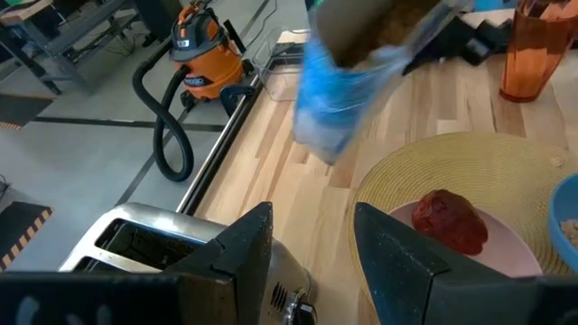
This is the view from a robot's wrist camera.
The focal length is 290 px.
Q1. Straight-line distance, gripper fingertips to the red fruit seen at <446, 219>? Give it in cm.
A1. ~30.4 cm.

